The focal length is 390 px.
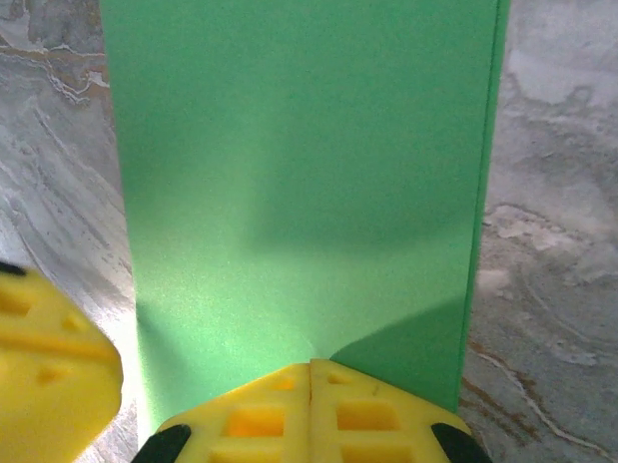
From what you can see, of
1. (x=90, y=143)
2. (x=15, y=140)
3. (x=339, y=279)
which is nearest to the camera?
(x=339, y=279)

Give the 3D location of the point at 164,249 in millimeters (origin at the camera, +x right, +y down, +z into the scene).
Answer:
(-42, 5, 114)

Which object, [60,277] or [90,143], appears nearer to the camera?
[90,143]

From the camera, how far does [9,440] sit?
70 mm

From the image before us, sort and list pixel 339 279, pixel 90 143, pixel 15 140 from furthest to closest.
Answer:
pixel 15 140 → pixel 90 143 → pixel 339 279

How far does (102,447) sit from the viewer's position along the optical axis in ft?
0.529

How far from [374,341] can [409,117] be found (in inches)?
1.84

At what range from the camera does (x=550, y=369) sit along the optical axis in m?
0.068

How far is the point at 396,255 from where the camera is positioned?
78 millimetres

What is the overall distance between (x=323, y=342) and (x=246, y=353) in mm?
26

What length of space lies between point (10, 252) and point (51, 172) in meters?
0.059

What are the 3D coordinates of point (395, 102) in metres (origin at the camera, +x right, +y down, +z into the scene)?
(0.016, -0.024, 0.071)

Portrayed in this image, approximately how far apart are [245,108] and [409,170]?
41 millimetres

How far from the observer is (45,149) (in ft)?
0.444

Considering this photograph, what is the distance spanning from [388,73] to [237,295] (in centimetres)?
6.5

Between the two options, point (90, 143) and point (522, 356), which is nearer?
point (522, 356)

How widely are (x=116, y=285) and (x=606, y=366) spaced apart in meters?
0.132

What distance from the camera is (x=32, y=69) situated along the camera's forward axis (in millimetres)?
129

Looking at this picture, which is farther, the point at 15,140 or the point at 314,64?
the point at 15,140

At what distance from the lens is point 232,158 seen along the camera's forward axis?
0.094 metres

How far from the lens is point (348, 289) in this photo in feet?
0.278

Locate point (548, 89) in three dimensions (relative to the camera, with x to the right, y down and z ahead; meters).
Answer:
(0.037, -0.022, 0.060)

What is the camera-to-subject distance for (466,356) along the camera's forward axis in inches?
2.94
